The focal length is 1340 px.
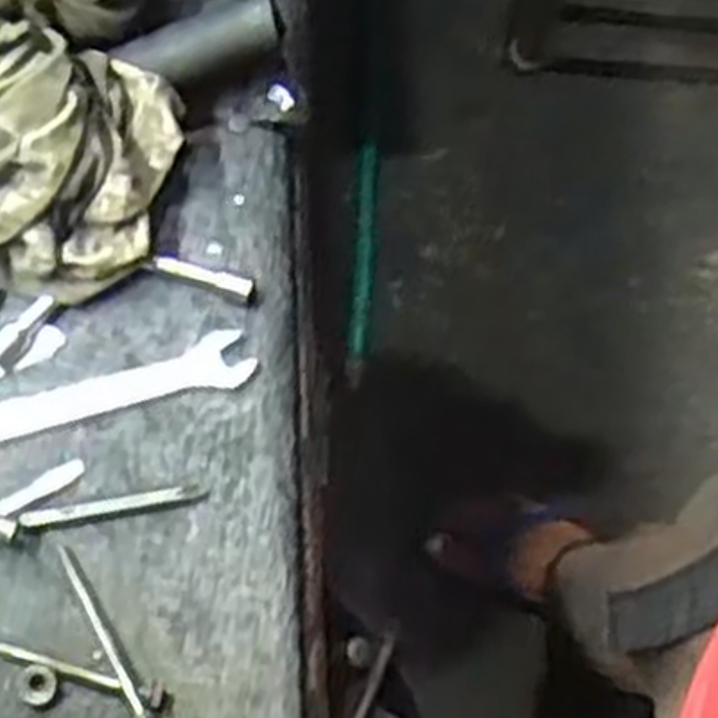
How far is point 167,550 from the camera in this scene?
569 millimetres

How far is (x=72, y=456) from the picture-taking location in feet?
1.890

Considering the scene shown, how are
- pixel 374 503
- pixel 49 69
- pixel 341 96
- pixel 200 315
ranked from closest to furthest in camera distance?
pixel 49 69 < pixel 200 315 < pixel 374 503 < pixel 341 96

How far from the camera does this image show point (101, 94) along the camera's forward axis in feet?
1.842

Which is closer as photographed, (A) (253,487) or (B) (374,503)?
(A) (253,487)

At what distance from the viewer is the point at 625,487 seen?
1451mm

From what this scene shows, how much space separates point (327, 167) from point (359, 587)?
1.604ft

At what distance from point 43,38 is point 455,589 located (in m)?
0.923

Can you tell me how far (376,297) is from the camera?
1.499m

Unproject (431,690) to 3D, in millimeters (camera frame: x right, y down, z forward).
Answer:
(69, 321, 1333)

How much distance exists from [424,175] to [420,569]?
1.533ft

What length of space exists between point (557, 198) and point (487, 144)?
0.336 ft

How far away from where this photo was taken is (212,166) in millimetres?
618

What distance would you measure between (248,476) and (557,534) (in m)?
0.870

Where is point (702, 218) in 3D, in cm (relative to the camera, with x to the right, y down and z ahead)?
(39.7, -16.4, 159.3)

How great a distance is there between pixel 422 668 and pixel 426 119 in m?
0.622

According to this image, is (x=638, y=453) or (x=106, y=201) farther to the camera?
(x=638, y=453)

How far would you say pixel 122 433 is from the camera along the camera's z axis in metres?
0.577

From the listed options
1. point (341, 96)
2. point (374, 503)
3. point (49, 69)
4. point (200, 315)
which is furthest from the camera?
point (341, 96)

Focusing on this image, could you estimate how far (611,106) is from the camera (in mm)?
1616

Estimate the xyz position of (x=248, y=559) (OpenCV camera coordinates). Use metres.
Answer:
(-0.047, 0.084, 0.568)

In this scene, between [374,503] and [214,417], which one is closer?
[214,417]

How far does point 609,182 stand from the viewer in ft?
5.220
